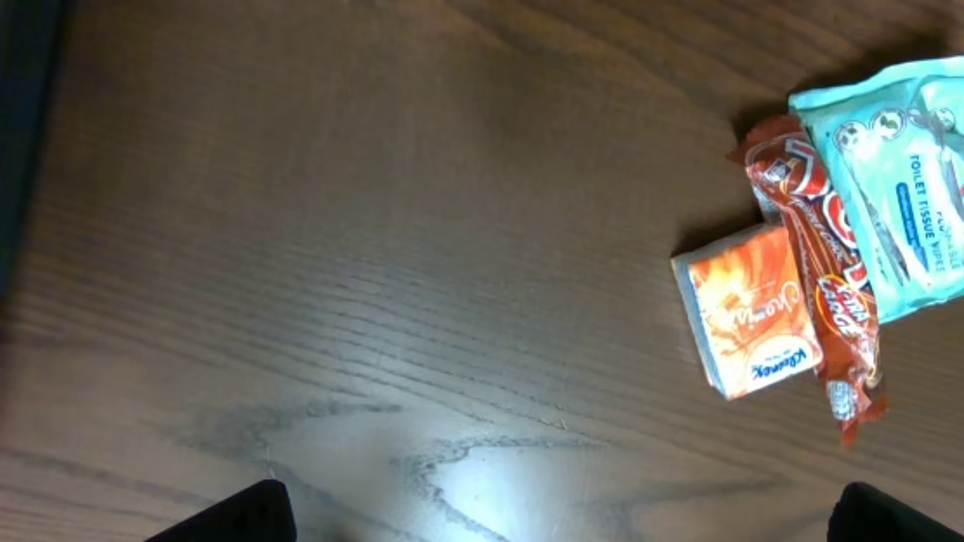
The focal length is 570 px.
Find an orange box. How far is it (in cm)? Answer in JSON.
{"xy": [739, 278], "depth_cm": 25.9}
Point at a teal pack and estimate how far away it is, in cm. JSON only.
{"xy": [890, 124], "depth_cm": 25.1}
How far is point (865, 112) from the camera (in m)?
0.250
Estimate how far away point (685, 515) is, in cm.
31.8
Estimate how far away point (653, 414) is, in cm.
30.2
